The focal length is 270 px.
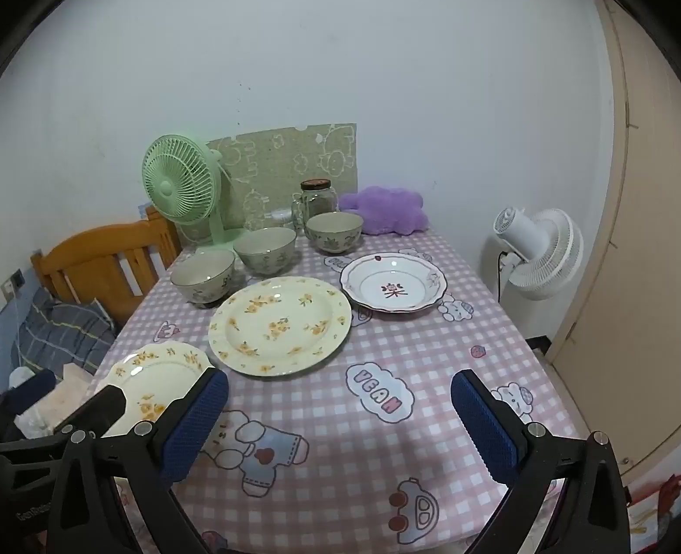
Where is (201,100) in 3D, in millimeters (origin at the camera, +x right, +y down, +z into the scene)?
(-368, -483, 538)

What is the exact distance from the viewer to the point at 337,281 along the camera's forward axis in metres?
0.50

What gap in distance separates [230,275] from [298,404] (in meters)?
0.26

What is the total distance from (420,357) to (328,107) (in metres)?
0.62

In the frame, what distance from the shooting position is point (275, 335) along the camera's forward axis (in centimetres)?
37.7

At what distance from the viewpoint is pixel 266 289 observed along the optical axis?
43.9cm

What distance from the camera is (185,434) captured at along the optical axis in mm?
66

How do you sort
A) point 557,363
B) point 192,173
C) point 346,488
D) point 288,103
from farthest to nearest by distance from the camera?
point 557,363 → point 288,103 → point 192,173 → point 346,488

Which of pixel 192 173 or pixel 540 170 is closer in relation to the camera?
pixel 192 173

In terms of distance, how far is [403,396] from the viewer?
0.943 feet

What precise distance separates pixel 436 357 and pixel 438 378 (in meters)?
0.04

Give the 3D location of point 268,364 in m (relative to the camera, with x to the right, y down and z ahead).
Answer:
(-0.086, 0.102, 0.299)

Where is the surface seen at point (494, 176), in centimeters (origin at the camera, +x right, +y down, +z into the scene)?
(48.0, -32.1, 70.1)

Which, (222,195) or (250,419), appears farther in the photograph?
(222,195)

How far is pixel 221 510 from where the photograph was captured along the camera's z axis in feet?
0.55

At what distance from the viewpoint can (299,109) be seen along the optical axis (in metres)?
0.59

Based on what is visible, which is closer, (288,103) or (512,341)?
(512,341)

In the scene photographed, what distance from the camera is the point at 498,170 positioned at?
0.69 meters

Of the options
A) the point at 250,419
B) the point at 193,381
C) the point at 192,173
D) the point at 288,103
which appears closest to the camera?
the point at 250,419

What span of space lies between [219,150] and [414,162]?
53.6cm

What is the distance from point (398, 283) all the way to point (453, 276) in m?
0.12

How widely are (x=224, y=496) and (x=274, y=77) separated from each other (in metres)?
0.81

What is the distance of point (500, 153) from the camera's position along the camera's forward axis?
0.66 meters
